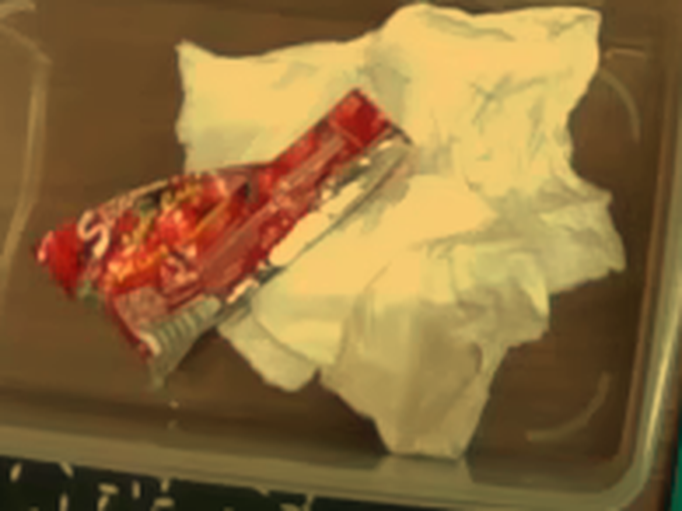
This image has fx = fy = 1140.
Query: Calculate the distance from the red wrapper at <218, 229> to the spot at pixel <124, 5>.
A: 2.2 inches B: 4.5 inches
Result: B: 4.5 inches
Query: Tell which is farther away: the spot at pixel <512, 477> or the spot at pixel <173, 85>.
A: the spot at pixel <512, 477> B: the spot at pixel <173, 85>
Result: B: the spot at pixel <173, 85>
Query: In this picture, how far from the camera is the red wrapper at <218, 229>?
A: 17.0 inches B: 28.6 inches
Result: A: 17.0 inches
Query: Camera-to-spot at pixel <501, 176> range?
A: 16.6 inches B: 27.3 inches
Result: A: 16.6 inches
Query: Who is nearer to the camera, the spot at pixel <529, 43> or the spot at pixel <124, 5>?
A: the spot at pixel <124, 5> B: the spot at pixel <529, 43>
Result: B: the spot at pixel <529, 43>
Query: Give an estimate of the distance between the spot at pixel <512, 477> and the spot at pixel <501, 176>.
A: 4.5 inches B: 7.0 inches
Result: A: 4.5 inches
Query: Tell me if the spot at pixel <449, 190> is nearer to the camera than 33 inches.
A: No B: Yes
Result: B: Yes
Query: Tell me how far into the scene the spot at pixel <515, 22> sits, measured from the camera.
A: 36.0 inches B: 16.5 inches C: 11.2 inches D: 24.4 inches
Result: B: 16.5 inches
